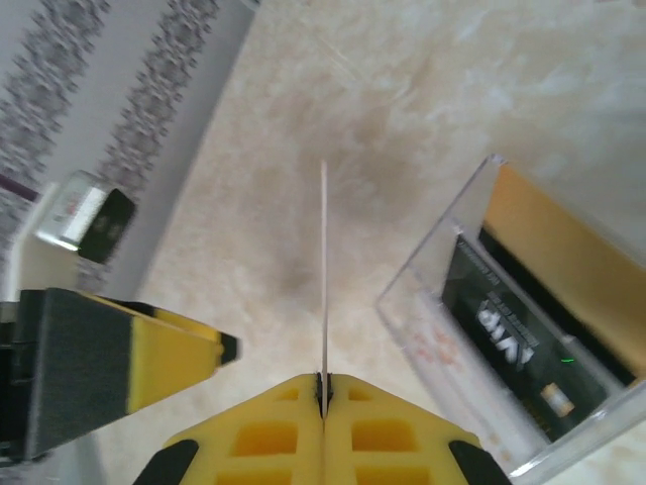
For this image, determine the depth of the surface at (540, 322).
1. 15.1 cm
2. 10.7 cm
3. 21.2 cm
1
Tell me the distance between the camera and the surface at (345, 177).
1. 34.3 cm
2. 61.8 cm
1
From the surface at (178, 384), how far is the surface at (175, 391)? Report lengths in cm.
0.3 cm
